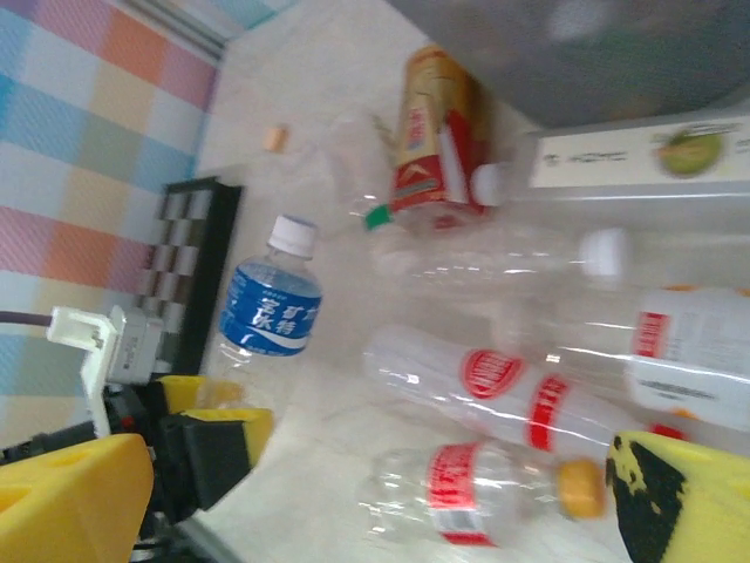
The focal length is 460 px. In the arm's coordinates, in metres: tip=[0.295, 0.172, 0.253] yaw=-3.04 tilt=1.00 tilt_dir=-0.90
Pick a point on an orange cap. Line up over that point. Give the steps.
Orange cap: pixel (581, 489)
Where the gripper would land: (642, 443)
Gap right in the picture ≈ -0.025 m
Gap up in the picture ≈ -0.023 m
Picture right, in the arm's axes = (cos(yaw), sin(yaw)) = (cos(-3.04), sin(-3.04)) = (-0.995, -0.101)
Picture up, in the arm's axes = (-sin(yaw), cos(yaw)) = (0.101, -0.995)
Move = gap right × picture right + gap up × picture up = -0.025 × (-0.995, -0.101) + (-0.023) × (0.101, -0.995) = (0.023, 0.025) m
New position = tip + move = (0.295, 0.172) + (0.023, 0.025) = (0.318, 0.197) m
Distance to move = √(0.023² + 0.025²) = 0.034 m
Lined up to begin with (within 0.02 m)? 0.034 ≥ 0.02, so no
